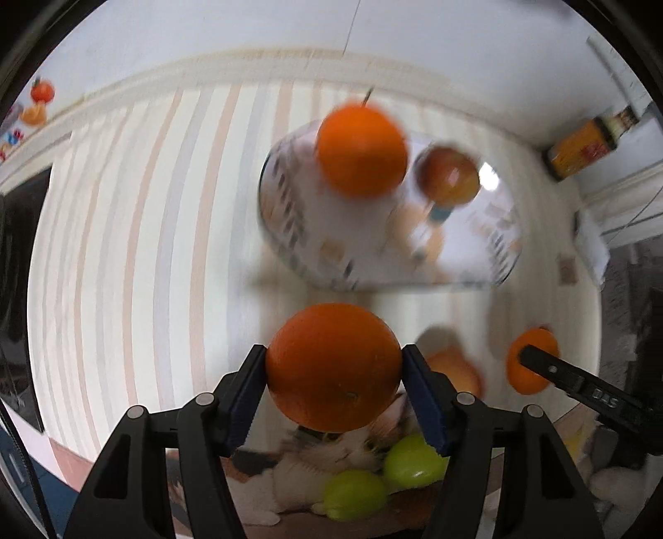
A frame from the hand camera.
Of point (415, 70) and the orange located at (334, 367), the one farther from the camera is point (415, 70).
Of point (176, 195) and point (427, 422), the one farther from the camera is point (176, 195).
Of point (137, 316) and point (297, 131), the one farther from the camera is point (297, 131).
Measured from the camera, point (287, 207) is 218 mm away.
